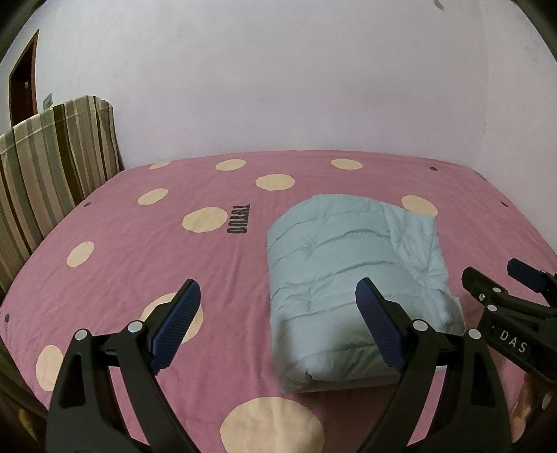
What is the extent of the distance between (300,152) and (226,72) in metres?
0.430

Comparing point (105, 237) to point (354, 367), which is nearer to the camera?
point (354, 367)

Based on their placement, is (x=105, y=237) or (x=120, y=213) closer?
(x=105, y=237)

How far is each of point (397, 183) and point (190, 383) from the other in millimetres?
657

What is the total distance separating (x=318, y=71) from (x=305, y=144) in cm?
29.8

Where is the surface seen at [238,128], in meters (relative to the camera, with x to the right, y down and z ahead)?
(-0.156, -0.384, 0.770)

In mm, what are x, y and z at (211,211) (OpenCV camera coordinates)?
(-155, -35, 482)

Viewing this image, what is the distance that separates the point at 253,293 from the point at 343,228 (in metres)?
0.159

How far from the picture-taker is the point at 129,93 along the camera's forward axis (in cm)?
67.1

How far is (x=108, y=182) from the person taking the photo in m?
0.755

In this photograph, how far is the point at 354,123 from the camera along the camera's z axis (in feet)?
2.340

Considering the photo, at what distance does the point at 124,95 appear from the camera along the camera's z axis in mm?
675

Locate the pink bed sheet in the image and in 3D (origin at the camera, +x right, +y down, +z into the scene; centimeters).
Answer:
(139,251), at (-28.6, 5.1, 37.3)

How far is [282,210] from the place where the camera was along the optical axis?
18.60 inches

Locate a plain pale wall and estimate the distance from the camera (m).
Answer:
[279,86], 0.664 m

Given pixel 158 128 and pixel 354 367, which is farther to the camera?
pixel 158 128

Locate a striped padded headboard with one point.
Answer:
(51,156)

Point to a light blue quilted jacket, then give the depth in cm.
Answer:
(349, 251), 24.8 cm

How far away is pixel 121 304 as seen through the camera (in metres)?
0.262

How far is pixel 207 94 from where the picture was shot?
0.690 meters

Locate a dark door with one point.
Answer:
(23, 89)

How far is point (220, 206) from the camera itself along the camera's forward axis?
0.496m
